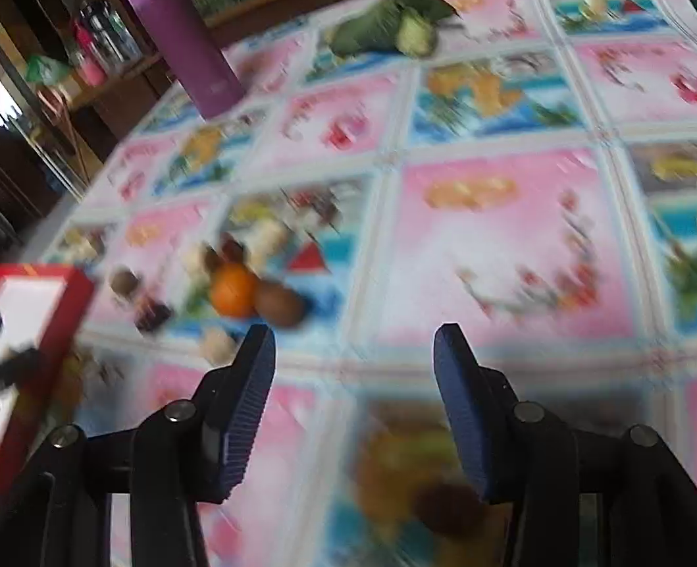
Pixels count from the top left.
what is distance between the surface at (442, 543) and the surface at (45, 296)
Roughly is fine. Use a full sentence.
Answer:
The segment joining the surface at (442, 543) and the surface at (45, 296) has a length of 43 centimeters.
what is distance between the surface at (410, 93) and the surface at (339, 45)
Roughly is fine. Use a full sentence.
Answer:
The segment joining the surface at (410, 93) and the surface at (339, 45) has a length of 14 centimeters.
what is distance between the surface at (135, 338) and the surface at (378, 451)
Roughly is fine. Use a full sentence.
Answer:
The segment joining the surface at (135, 338) and the surface at (378, 451) has a length of 20 centimeters.
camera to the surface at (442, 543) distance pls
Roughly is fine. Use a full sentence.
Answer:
Measured from the camera, the surface at (442, 543) is 13 centimeters away.
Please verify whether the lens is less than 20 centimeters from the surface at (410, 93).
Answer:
nope
